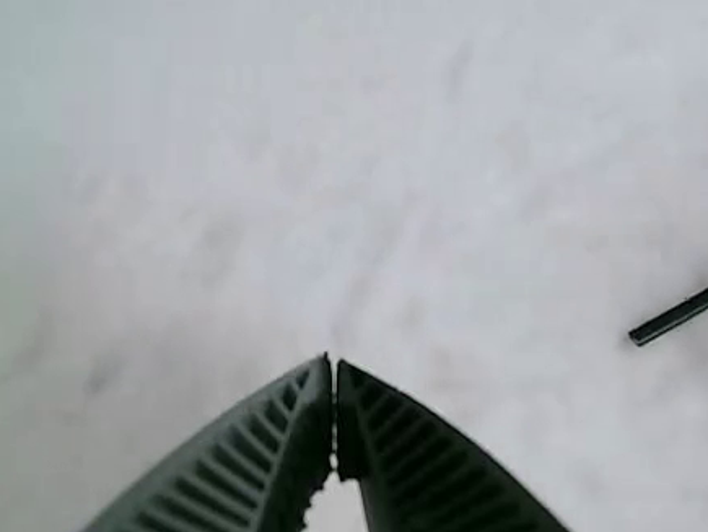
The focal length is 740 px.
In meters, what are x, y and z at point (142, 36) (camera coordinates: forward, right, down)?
(0.212, -0.061, -0.066)

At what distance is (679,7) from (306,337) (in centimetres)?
13.2

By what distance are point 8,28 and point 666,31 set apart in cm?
18.6

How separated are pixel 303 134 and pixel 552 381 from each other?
90mm

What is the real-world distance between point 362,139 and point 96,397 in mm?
94

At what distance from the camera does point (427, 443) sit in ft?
0.35

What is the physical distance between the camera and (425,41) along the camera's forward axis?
20.1cm

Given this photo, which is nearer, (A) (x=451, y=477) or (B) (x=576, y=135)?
(A) (x=451, y=477)

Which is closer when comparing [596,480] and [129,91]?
[596,480]

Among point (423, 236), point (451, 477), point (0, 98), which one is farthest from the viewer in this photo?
point (0, 98)

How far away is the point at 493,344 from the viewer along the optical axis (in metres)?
0.18

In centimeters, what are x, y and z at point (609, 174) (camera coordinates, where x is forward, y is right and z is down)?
(18.6, 6.4, -2.3)

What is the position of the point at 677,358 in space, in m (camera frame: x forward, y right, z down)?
(0.173, 0.075, 0.021)

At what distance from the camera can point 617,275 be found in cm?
17.9

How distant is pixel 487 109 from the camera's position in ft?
0.64

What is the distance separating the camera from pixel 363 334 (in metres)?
0.18

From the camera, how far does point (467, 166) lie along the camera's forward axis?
19.1 cm

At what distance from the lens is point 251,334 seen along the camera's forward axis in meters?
0.18

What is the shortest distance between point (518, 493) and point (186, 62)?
0.16 metres

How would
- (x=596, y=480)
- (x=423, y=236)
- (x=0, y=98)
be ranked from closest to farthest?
1. (x=596, y=480)
2. (x=423, y=236)
3. (x=0, y=98)

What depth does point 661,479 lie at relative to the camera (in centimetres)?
16.6

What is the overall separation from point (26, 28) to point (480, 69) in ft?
0.44

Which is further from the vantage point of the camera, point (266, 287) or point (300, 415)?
point (266, 287)
